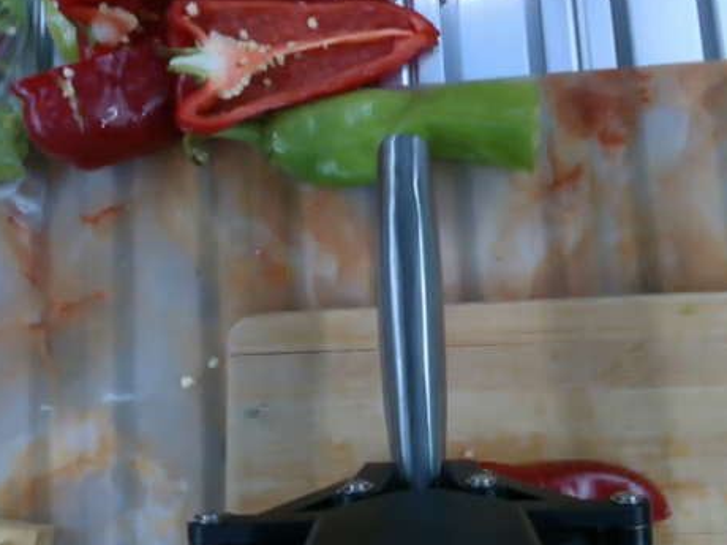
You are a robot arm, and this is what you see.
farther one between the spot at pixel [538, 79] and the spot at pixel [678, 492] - the spot at pixel [538, 79]
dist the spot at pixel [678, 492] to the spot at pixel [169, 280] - 243 mm
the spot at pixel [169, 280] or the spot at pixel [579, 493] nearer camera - the spot at pixel [579, 493]
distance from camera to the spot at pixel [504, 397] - 296 mm
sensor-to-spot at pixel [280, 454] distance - 307 mm
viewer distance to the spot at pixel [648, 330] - 291 mm
